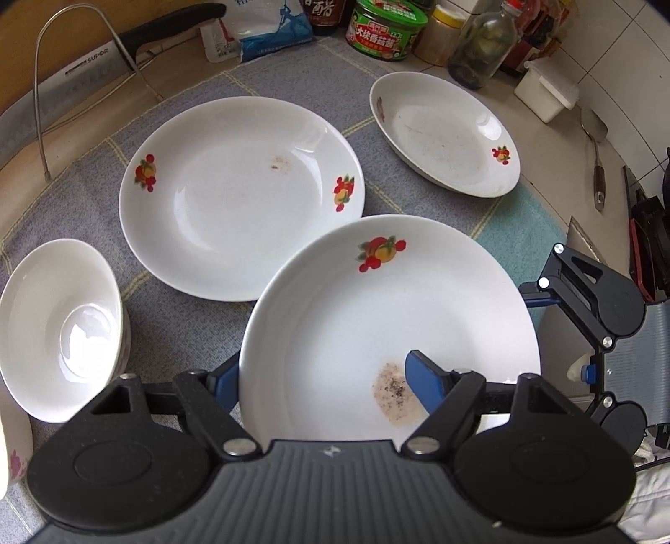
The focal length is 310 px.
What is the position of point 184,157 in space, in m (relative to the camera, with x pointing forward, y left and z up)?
(0.233, 0.126, 0.106)

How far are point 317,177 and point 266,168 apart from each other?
0.04 meters

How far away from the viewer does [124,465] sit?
0.05 meters

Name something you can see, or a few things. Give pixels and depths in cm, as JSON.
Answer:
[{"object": "grey-blue checked cloth", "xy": [176, 309], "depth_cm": 20.7}, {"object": "white fruit-print plate", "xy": [389, 317], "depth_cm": 16.9}, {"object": "salt bag", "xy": [276, 25], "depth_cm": 28.3}]

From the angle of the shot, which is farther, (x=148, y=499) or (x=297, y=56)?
(x=297, y=56)

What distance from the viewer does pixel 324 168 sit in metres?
0.25

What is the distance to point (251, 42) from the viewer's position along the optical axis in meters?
0.29

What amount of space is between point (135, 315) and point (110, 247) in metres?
0.06

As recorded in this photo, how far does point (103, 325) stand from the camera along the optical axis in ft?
0.59

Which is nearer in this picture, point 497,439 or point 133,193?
point 497,439

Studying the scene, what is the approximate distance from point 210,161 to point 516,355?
0.886ft

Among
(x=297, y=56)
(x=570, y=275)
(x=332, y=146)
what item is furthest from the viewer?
(x=297, y=56)

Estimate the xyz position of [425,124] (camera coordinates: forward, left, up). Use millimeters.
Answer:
(312, -104, 177)

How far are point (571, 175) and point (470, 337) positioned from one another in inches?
17.20

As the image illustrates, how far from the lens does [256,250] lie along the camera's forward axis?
0.22 m

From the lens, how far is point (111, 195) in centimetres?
22.0

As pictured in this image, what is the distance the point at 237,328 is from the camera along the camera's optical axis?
21.2 centimetres

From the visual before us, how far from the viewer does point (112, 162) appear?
9.03 inches
